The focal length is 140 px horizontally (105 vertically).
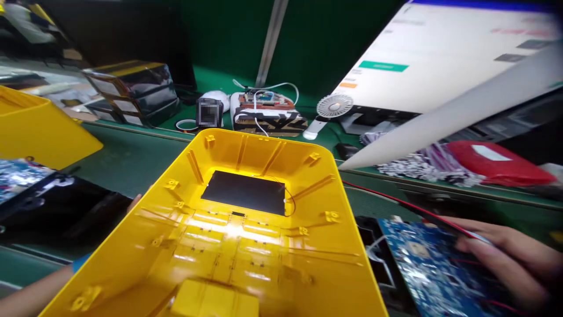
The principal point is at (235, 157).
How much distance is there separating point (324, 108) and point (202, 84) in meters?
0.582

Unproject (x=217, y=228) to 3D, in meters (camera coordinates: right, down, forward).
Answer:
(-0.036, 0.189, 0.279)

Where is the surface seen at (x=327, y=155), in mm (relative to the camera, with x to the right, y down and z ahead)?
(157, -4, 238)

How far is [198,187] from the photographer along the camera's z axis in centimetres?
34.5

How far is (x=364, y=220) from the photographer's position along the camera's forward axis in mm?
186

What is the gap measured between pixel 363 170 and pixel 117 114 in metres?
0.827

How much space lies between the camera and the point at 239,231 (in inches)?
10.88

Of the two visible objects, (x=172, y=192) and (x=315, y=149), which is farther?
(x=315, y=149)

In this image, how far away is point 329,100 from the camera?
0.398 meters

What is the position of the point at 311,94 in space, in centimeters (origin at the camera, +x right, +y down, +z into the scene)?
(64.4, -70.8, 118.0)

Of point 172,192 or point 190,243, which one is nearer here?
point 172,192

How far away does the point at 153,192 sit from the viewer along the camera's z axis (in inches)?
6.63

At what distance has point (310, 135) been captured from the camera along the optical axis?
51.8 centimetres

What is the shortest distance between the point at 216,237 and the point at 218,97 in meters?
0.588

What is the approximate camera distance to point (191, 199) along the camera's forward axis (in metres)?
0.323

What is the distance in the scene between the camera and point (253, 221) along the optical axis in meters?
0.291

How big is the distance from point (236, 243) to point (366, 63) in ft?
2.222

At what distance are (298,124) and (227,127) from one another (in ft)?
1.029

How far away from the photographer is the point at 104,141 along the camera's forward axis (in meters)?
0.445

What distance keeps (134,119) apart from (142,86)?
0.474 ft
